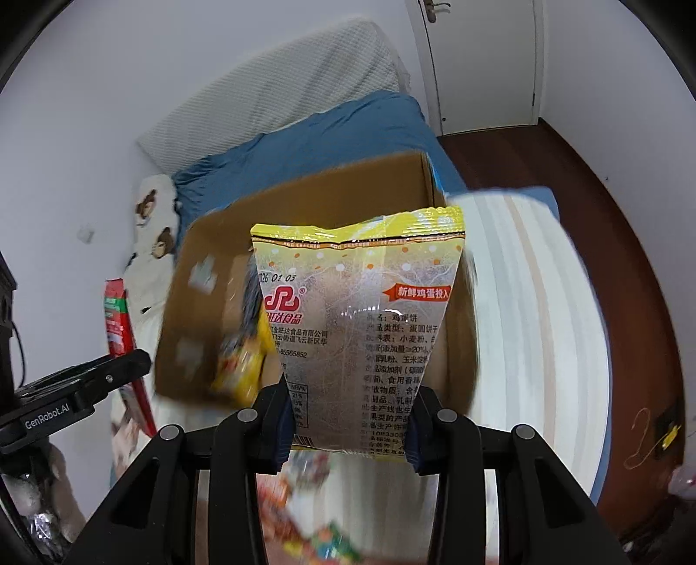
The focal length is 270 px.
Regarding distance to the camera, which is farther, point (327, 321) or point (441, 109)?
point (441, 109)

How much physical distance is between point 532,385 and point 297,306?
0.888ft

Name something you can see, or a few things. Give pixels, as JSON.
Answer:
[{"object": "clear-and-yellow egg biscuit bag", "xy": [360, 313]}, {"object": "door", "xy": [478, 57]}]

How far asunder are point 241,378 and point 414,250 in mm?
301

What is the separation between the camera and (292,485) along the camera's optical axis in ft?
0.879

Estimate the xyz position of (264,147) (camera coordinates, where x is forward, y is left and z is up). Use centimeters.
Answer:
(108.4, 39.9, 70.1)

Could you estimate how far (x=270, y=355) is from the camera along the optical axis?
0.316 m

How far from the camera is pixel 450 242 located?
0.078 metres

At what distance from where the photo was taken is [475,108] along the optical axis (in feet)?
2.984

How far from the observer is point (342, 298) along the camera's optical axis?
0.084 metres

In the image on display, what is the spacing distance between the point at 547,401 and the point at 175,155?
5.781 ft

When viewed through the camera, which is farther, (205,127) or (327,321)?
(205,127)

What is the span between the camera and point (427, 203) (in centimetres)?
30.7

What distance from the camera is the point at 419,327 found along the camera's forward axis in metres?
0.082

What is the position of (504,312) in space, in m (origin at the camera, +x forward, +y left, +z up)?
(0.265, -0.176, -0.019)

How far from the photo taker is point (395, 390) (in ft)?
0.282

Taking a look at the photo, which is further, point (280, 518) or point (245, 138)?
point (245, 138)

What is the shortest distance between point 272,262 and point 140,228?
137.7 cm
